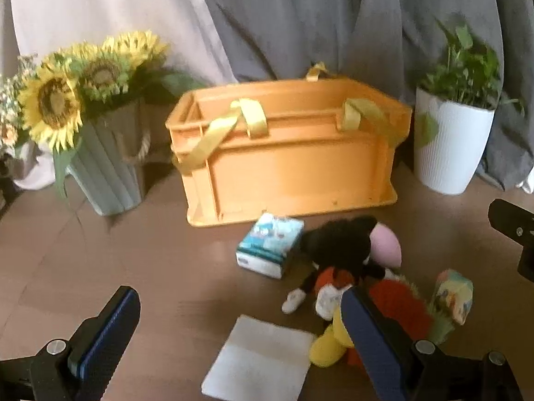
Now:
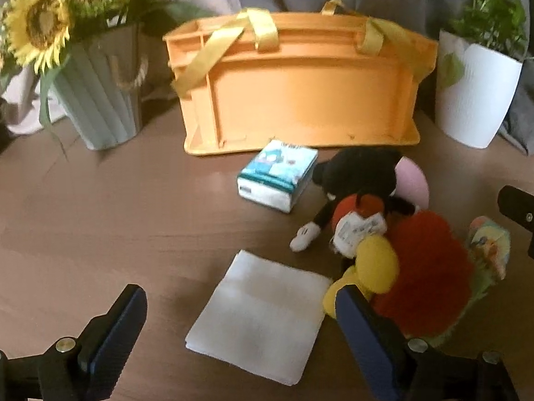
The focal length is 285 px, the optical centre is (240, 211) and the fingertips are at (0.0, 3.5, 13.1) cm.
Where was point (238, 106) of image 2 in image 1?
[234, 183]
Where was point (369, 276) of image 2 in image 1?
[343, 334]
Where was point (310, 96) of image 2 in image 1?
[297, 171]
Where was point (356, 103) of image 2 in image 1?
[338, 173]
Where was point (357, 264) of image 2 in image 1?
[334, 325]
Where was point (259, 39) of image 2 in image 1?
[251, 128]
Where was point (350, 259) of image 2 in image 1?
[328, 321]
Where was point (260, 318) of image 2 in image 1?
[259, 368]
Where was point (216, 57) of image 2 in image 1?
[214, 145]
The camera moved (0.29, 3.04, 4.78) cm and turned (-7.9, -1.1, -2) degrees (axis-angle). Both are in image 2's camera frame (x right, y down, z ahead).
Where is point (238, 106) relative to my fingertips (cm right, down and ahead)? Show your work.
Match in image 1: (234, 183)
Lens distortion: too large to triangulate
Estimated depth ≈ 28.3 cm
Right of the camera ≈ -0.2 cm
Down from the camera ≈ -10.9 cm
Offset = (right, down, depth) - fingertips = (-0.2, -10.9, 28.3) - (0.0, 3.5, 13.1) = (-0.2, -14.4, 15.2) cm
Between the fingers? no
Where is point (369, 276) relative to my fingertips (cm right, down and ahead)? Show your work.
Match in image 1: (343, 334)
Lens distortion: large, but it has little effect on this depth
With the camera's turn undone = (343, 334) rotated by (7.9, 1.1, 2) degrees = (341, 294)
Shift in x = 341 - 369 = -28 px
Pixels from centre = 341 - 240 = 101 px
Depth = (focal length * move right - pixels from centre * move ahead) / shift = (285 * 0.29 - 101 * 4.78) / (-28) = (82.65 - 482.78) / (-28) = -400.13 / (-28) = 14.3 cm
Right of the camera ≈ 7.1 cm
Down from the camera ≈ 3.6 cm
Offset = (right, down, depth) - fingertips = (7.1, 3.6, 14.3) - (0.0, 3.5, 13.1) = (7.1, 0.1, 1.2) cm
Between the fingers? no
